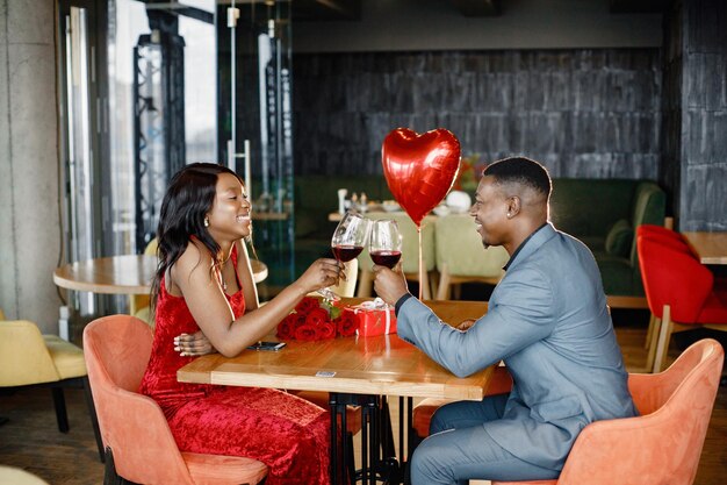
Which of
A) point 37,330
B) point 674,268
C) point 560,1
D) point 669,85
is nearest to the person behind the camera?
point 37,330

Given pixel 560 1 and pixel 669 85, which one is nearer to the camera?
pixel 669 85

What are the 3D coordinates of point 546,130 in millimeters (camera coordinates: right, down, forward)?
(1898, -1157, 9398)

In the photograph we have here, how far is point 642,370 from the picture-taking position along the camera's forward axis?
5574 mm

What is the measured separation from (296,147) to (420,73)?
5.27 feet

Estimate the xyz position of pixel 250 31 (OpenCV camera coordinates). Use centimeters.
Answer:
(-81, -151, 650)

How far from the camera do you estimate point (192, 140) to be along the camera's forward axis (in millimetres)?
6570

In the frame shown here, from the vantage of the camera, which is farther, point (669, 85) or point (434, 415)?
point (669, 85)

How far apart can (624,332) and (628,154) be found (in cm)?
296

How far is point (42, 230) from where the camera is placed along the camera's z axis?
18.9ft

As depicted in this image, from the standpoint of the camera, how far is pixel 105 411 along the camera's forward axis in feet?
8.29

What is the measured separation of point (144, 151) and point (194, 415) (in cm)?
444

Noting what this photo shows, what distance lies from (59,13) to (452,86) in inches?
183

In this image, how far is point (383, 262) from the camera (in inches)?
96.4

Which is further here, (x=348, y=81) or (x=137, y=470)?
(x=348, y=81)

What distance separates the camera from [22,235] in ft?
18.7

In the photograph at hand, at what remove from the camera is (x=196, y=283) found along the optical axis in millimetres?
2543

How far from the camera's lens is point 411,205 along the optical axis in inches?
118

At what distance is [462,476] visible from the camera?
2297 mm

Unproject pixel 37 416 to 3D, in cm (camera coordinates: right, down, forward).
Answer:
(-169, 91, 471)

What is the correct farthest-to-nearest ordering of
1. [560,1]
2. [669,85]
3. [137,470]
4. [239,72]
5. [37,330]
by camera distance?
1. [560,1]
2. [669,85]
3. [239,72]
4. [37,330]
5. [137,470]

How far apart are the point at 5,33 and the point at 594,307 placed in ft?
14.8

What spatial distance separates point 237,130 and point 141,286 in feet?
7.69
